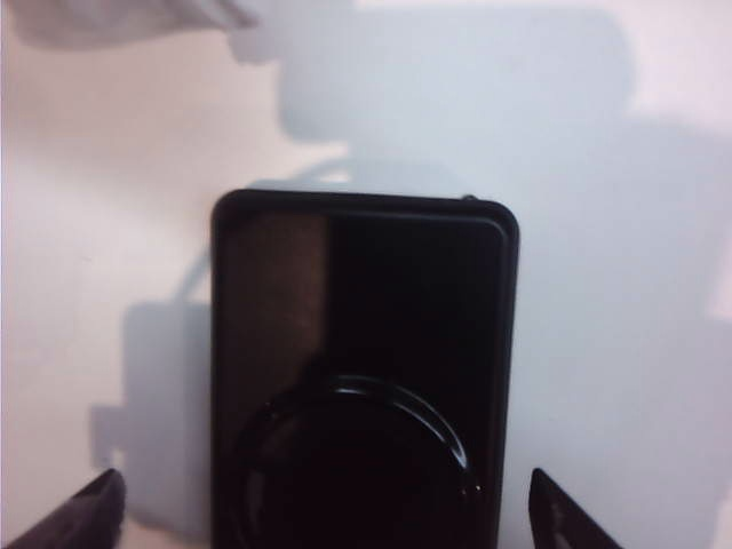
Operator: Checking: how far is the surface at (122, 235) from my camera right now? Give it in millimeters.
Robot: Close to 136 millimeters.
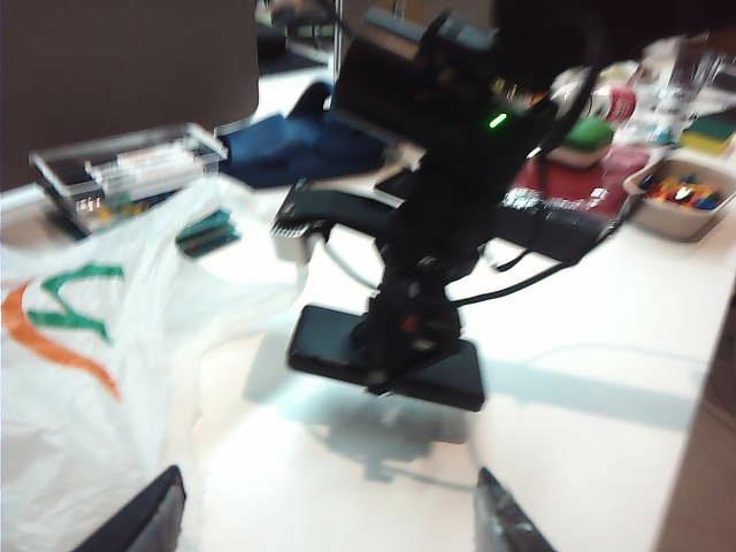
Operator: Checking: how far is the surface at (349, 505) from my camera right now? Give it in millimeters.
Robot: Close to 343 millimeters.
